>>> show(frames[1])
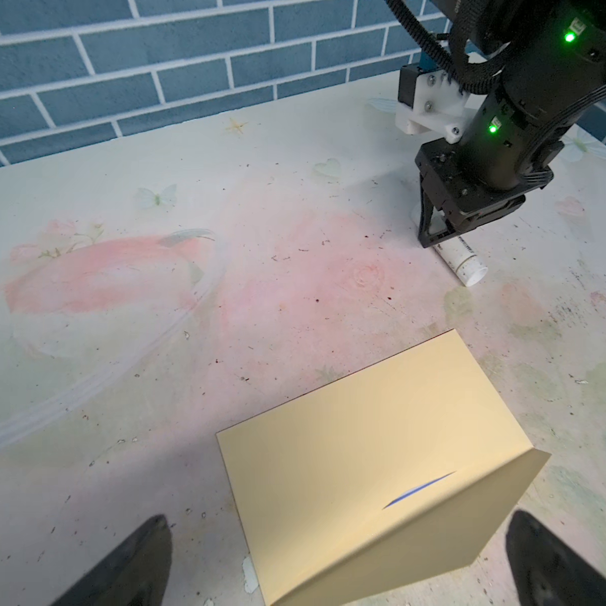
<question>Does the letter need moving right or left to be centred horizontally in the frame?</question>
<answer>left</answer>
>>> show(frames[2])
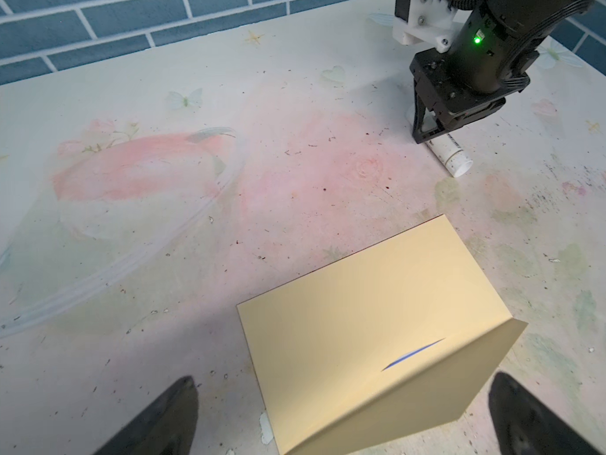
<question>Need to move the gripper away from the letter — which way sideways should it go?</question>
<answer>left</answer>
